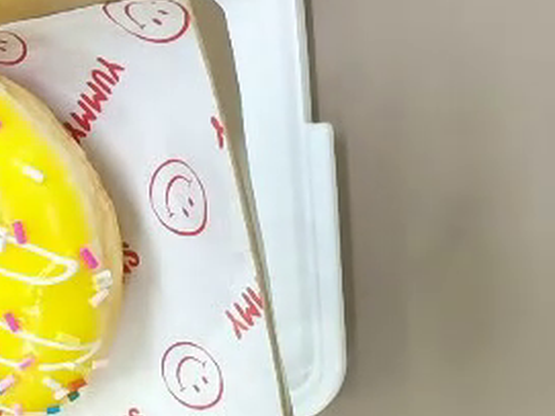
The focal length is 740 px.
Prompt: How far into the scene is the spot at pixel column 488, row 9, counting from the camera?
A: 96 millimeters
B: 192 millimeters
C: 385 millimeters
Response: C

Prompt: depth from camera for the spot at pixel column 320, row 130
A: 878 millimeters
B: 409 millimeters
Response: B

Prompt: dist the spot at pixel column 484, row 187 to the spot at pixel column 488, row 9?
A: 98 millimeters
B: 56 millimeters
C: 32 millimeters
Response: A

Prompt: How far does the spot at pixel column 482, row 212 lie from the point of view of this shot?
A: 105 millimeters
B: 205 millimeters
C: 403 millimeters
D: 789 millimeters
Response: C

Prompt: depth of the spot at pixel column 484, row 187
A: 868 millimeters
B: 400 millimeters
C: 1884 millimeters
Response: B

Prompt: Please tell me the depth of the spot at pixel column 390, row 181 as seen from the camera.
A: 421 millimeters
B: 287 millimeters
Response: A

